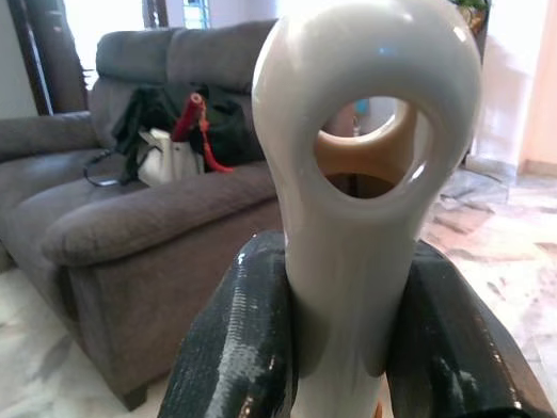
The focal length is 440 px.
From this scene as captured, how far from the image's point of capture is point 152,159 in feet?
4.12

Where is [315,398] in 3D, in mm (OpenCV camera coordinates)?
(7, 38, 86)

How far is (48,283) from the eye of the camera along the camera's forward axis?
104.1 cm

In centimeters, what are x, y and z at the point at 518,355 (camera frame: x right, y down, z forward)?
(3.8, 2.3, 6.5)

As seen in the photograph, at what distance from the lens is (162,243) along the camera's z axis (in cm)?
92.7

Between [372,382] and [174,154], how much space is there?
1.16 m

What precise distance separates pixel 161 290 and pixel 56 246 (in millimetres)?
224

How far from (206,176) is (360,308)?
1.02 metres

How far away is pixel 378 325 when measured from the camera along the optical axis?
0.07m

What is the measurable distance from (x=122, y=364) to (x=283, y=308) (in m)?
1.02

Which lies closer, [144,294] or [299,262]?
[299,262]

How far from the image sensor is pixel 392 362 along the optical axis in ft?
0.26

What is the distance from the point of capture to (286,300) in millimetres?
69

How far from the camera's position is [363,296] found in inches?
2.64

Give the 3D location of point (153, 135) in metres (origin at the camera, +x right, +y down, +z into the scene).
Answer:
(-0.351, -0.206, 1.246)

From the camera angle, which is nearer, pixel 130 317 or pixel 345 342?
pixel 345 342

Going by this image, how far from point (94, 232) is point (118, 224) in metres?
0.05

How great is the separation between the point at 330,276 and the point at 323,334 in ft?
0.04

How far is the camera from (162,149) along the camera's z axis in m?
1.20

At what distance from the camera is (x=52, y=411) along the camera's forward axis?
3.586 feet
